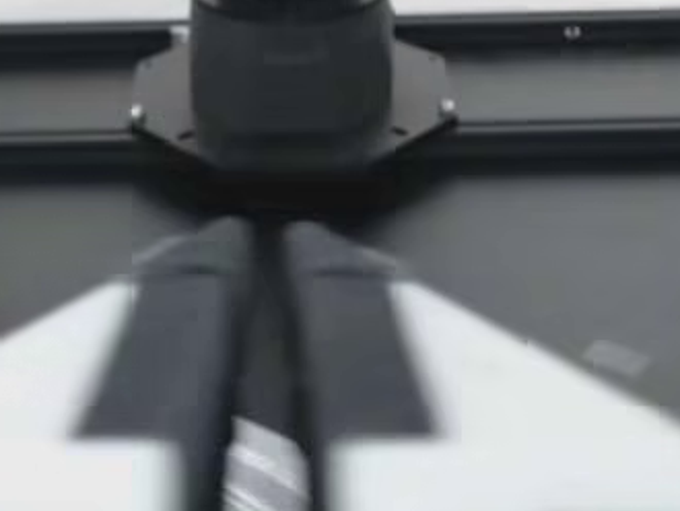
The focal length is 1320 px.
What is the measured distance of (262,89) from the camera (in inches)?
26.96

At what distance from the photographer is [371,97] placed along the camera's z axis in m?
0.713

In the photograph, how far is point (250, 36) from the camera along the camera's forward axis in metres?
0.666

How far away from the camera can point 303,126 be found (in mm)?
697

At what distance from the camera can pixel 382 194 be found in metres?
0.752

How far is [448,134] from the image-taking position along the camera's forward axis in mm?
782

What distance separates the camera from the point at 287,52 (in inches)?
26.35
